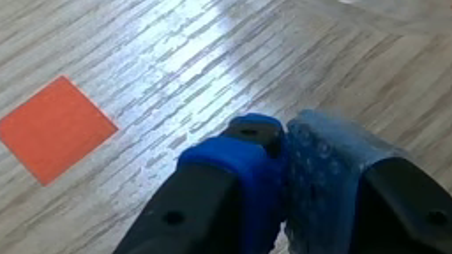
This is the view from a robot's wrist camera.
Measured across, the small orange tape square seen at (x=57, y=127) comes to 0.8 inches.
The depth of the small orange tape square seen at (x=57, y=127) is 6.0 inches.
